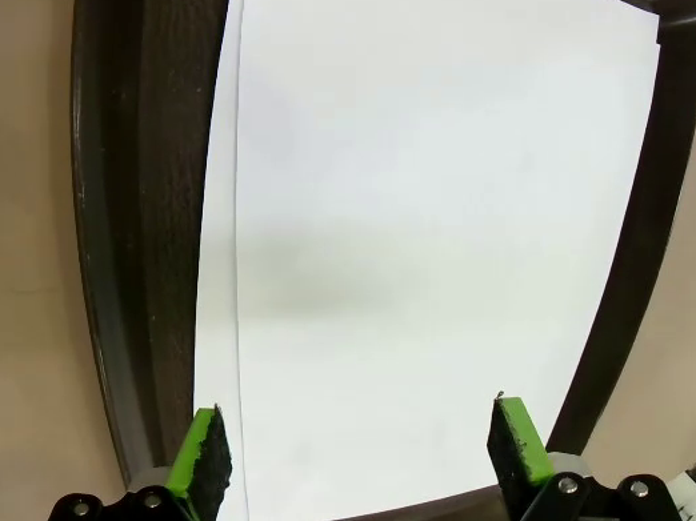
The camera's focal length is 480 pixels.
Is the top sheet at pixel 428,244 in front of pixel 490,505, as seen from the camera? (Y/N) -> Y
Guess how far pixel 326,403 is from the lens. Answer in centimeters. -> 22.8 centimeters
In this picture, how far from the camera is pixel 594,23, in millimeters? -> 194 millimeters
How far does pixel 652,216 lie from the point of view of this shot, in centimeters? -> 23.8 centimeters
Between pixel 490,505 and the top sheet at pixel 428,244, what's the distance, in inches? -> 9.4 inches
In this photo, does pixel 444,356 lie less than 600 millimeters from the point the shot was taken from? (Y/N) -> Y
